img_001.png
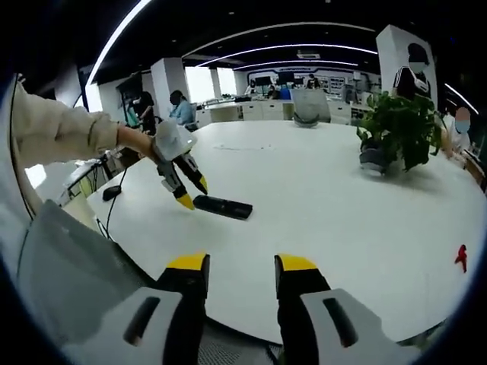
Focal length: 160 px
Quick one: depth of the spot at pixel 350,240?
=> It's about 23.6 cm away.
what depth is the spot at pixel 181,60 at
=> About 318.2 cm from the camera.
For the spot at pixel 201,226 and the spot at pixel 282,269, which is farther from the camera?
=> The spot at pixel 201,226 is further.
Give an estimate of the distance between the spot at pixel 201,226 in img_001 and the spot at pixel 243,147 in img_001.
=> ~46.0 cm
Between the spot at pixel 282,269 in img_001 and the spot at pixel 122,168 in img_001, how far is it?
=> Straight line: 298.0 cm.
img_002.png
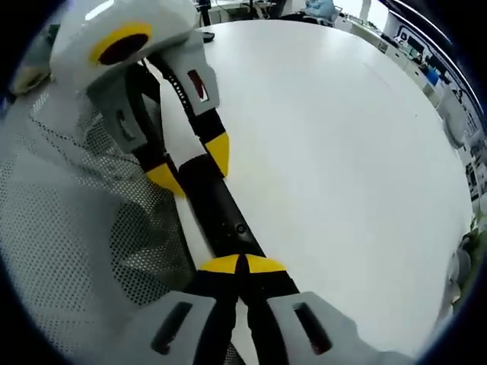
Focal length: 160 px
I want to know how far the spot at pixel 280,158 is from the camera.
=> Looks like 17.3 cm.
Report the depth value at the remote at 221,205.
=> The remote at 221,205 sits about 14.0 cm away.
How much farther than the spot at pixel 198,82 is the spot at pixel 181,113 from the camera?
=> The spot at pixel 181,113 sits 10.9 cm further back.
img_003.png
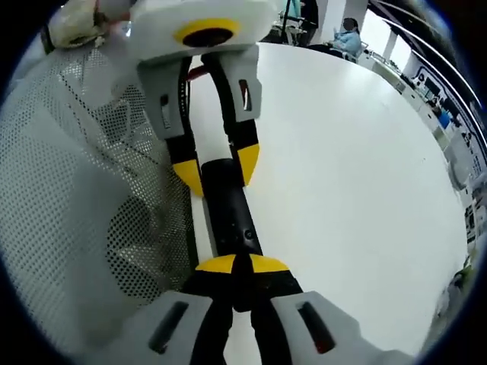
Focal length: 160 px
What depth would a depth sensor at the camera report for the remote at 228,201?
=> The remote at 228,201 sits about 14.8 cm away.
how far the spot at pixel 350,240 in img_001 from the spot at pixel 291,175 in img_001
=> Roughly 26.3 cm.
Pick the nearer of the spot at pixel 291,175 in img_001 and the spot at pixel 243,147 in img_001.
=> That would be the spot at pixel 291,175 in img_001.
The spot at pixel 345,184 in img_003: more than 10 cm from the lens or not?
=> Yes.
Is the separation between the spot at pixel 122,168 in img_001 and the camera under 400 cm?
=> Yes.
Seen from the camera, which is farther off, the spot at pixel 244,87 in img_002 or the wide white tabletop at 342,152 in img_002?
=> The spot at pixel 244,87 in img_002 lies farther out.
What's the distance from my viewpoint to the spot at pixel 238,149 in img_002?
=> 17.8 cm from the camera.
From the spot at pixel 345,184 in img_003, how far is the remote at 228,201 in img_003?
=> About 15.2 cm apart.
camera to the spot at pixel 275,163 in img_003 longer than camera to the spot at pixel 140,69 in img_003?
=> Yes.
